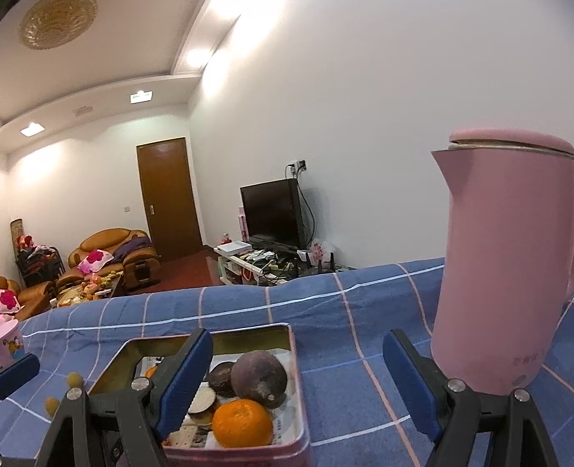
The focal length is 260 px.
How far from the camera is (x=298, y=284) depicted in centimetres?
31.5

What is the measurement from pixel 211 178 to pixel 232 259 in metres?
1.799

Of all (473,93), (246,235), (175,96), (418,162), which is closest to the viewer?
(473,93)

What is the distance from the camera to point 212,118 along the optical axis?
9.782ft

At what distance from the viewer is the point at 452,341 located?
17.6 centimetres

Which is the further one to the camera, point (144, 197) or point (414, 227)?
point (144, 197)

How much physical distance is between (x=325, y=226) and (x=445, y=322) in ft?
4.580

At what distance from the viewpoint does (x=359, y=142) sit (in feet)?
3.995

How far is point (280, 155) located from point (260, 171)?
1.241ft

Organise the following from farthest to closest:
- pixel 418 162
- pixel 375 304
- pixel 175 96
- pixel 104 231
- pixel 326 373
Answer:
pixel 175 96 > pixel 104 231 > pixel 418 162 > pixel 375 304 > pixel 326 373

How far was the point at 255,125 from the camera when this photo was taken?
2084 mm

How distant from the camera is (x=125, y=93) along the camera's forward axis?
2823 millimetres

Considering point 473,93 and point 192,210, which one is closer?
point 473,93

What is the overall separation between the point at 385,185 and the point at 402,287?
3.173 feet

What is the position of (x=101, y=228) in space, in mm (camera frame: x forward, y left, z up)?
(3350, 3003, 170)

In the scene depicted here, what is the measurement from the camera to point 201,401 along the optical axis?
0.545 feet

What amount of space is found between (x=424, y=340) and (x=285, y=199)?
1.426 meters

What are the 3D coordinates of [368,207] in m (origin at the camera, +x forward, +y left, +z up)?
(1.261, -0.415, 0.139)

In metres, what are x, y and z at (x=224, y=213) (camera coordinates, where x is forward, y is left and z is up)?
(3.191, 0.794, 0.265)

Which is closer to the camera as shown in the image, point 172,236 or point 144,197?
point 144,197

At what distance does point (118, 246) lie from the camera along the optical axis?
3.126 m

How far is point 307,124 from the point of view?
1.530 m

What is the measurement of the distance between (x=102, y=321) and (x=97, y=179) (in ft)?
13.871
